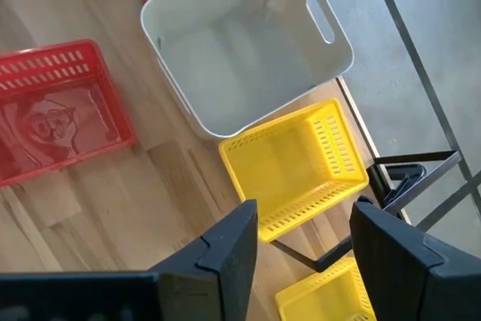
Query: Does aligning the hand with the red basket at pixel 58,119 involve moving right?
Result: No.
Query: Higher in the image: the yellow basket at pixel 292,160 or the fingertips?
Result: The yellow basket at pixel 292,160.
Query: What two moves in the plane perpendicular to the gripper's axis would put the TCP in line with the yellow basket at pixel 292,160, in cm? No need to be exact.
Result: 1 cm to the right, then 9 cm down.
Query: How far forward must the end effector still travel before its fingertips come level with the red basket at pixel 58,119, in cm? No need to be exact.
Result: ~22 cm.
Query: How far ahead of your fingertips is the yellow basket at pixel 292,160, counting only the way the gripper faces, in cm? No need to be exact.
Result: ~29 cm.
